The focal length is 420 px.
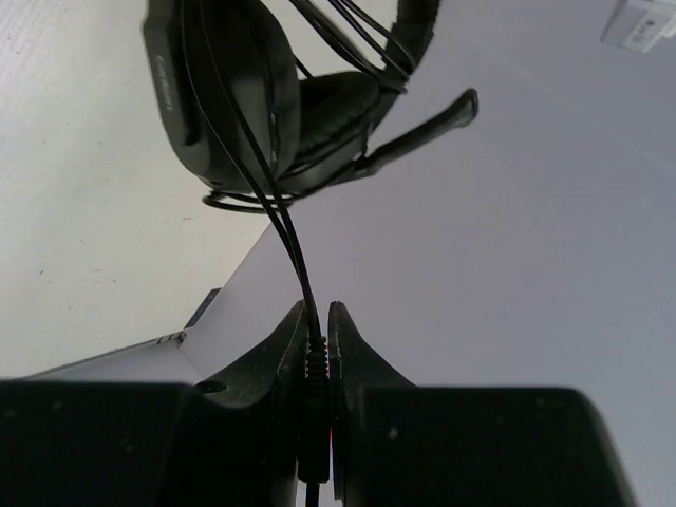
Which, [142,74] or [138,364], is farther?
[138,364]

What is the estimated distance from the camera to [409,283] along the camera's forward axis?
2.364 feet

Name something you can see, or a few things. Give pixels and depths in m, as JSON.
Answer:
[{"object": "boom mic", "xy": [423, 127], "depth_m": 0.237}, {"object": "earcup", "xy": [227, 85], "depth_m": 0.170}]

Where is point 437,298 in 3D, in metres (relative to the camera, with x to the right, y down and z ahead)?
(0.169, 0.066, 0.705)

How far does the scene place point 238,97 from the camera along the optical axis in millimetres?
172

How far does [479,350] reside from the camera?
685 millimetres

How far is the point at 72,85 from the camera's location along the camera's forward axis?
335 millimetres

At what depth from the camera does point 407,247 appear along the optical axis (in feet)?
2.358

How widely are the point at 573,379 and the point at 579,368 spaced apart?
21 mm

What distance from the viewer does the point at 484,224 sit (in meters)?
0.675

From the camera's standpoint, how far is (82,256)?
0.476 metres

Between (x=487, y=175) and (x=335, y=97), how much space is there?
514 mm

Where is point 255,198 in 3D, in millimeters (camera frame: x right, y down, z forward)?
(-44, -33, 219)

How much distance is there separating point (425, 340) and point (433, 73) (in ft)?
1.490

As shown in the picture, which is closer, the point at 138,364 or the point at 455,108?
the point at 455,108

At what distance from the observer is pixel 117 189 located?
44.8 cm

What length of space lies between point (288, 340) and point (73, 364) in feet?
2.178

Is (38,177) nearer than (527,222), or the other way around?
(38,177)
